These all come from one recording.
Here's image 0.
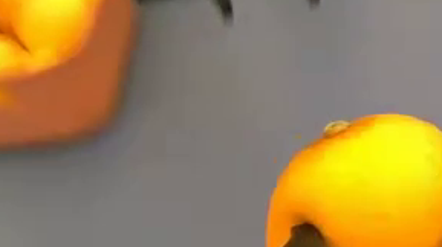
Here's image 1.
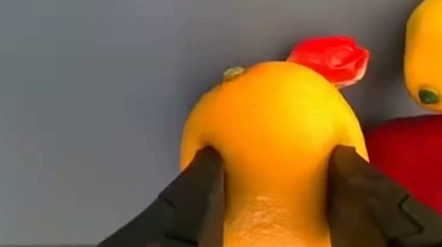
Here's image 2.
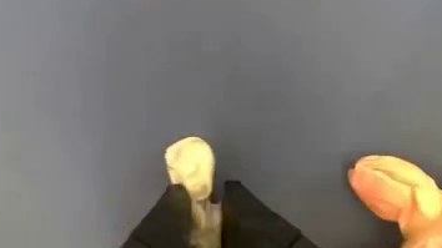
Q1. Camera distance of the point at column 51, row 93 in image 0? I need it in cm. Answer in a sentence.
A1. That's 37.5 centimetres.

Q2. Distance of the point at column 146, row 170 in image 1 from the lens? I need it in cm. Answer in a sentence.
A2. It's 12.5 centimetres away.

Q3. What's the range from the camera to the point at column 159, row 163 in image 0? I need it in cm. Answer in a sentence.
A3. It's 38.1 centimetres away.

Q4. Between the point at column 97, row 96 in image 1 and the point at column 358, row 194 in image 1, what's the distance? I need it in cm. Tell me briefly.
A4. Straight line: 7.2 centimetres.

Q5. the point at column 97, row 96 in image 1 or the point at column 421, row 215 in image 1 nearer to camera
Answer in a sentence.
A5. The nearer one is the point at column 421, row 215 in image 1.

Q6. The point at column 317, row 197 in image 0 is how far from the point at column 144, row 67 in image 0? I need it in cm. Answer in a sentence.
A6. It comes to 38.4 centimetres.

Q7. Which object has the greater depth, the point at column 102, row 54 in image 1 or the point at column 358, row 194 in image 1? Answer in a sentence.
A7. The point at column 102, row 54 in image 1 is farther.

